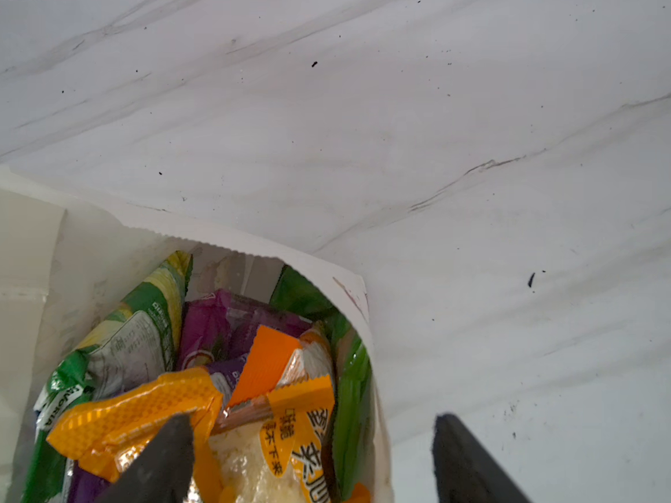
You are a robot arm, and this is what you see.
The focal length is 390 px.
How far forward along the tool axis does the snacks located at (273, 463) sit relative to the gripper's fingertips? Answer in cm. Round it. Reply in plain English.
In the pointing direction, the distance still to close between the jaws and the snacks located at (273, 463) is 4 cm.
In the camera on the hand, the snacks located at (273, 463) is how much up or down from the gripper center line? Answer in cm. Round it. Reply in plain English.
Viewed through the wrist-mounted camera, the snacks located at (273, 463) are displaced vertically from the gripper's boresight by 7 cm down.
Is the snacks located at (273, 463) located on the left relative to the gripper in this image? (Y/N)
Y.
